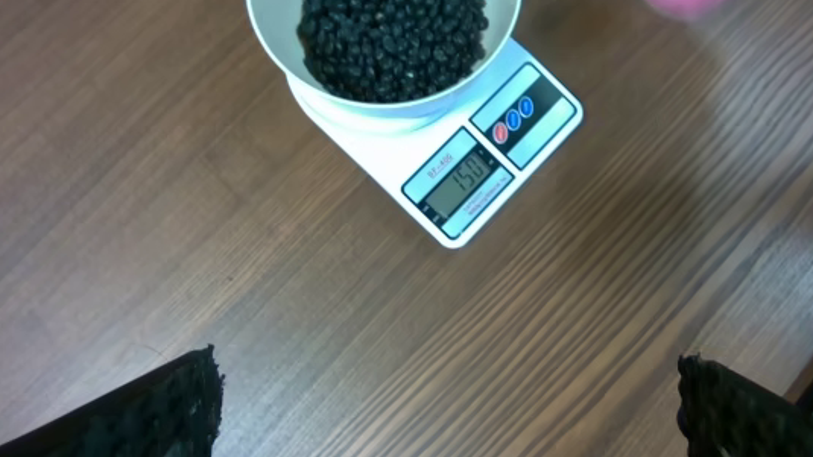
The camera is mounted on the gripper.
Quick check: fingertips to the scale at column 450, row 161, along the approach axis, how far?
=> 26.9 cm
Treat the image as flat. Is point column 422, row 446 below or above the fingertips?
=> Below
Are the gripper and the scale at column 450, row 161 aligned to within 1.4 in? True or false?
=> False
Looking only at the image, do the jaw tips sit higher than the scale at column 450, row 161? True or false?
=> False
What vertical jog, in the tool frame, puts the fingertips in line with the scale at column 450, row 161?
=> Down 5.8 cm
